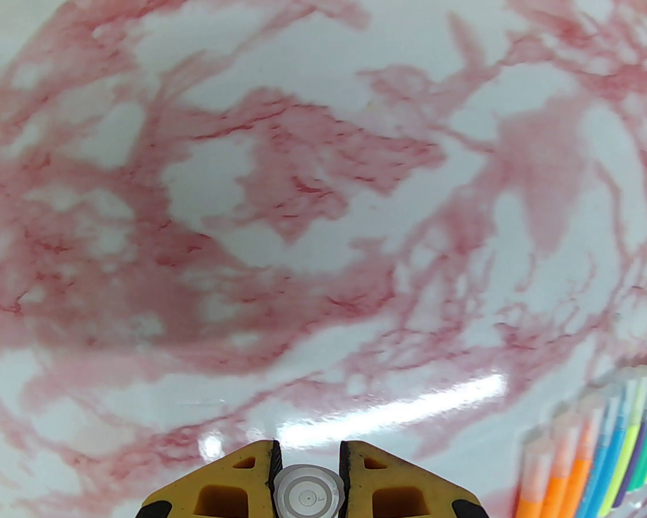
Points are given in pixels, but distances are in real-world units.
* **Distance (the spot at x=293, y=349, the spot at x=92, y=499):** 118 mm
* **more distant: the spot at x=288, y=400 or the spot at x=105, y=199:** the spot at x=288, y=400
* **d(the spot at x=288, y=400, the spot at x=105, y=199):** 90 mm
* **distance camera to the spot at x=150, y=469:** 124 mm
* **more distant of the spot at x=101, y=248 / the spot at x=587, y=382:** the spot at x=587, y=382
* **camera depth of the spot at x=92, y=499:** 122 mm
